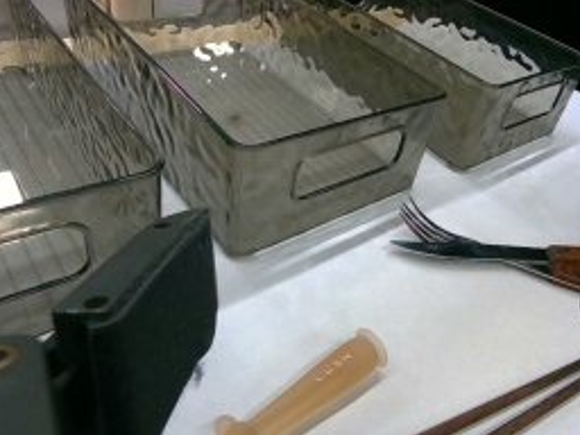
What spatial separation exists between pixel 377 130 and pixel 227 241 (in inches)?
4.10

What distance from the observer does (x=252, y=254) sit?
0.29 m

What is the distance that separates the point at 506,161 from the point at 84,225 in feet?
1.07

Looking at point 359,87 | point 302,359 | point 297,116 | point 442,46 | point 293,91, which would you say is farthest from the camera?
point 442,46

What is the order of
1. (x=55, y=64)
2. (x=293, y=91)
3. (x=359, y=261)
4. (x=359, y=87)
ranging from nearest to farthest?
(x=359, y=261) → (x=55, y=64) → (x=359, y=87) → (x=293, y=91)

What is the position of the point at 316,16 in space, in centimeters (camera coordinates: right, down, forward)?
(2.1, -15.8, 38.3)

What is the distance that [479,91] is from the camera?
32.8 cm

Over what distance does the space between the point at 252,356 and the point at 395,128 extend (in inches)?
5.93

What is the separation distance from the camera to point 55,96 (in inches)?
13.50

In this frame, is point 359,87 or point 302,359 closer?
point 302,359

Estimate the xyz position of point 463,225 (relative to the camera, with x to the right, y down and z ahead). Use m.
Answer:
(0.119, 0.006, 0.325)

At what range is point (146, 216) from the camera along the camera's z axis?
22.4cm

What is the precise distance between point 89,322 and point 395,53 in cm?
36.2

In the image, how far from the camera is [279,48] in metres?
0.44

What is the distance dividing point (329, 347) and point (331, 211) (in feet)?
0.30

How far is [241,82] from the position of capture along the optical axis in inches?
17.12

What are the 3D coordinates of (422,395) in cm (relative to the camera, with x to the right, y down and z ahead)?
(6.3, 8.4, 22.8)

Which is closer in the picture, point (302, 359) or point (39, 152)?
point (302, 359)

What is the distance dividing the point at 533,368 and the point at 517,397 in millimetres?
23

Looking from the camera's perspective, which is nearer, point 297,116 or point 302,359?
point 302,359

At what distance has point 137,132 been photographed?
230 millimetres

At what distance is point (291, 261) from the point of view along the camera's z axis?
0.28m

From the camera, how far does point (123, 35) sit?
30.6 centimetres
